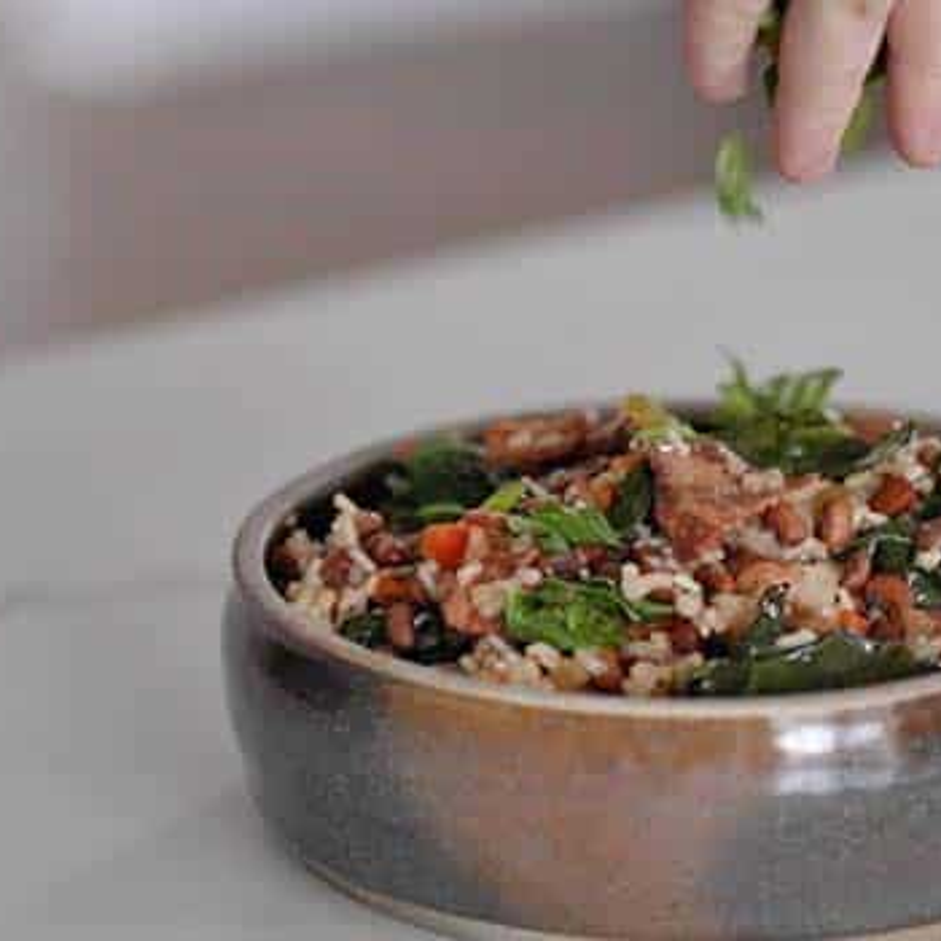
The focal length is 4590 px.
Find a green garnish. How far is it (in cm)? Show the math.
Position in the image: (576, 614)
Opposite edges: (506, 617), (670, 611)
Size in the image = sqrt((670 - 506)^2 + (617 - 611)^2) = 164 px
True size ≈ 3.0 cm
Depth = focal length * true size / size in the image = 4590 * 3.0 / 164 = 84.0 cm
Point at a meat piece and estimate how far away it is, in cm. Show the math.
Position in the image: (708, 496)
Opposite edges: (657, 504), (783, 482)
Size in the image = sqrt((783 - 657)^2 + (504 - 482)^2) = 128 px
True size ≈ 2.4 cm
Depth = focal length * true size / size in the image = 4590 * 2.4 / 128 = 86.1 cm
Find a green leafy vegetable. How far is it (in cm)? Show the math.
Position in the image: (807, 668)
Opposite edges: (689, 681), (926, 665)
Size in the image = sqrt((926 - 689)^2 + (681 - 665)^2) = 238 px
True size ≈ 4.3 cm
Depth = focal length * true size / size in the image = 4590 * 4.3 / 238 = 82.9 cm
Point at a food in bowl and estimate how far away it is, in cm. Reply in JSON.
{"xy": [705, 552], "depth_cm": 85.8}
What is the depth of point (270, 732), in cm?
85.9
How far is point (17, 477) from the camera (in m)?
1.124
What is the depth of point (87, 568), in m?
1.058
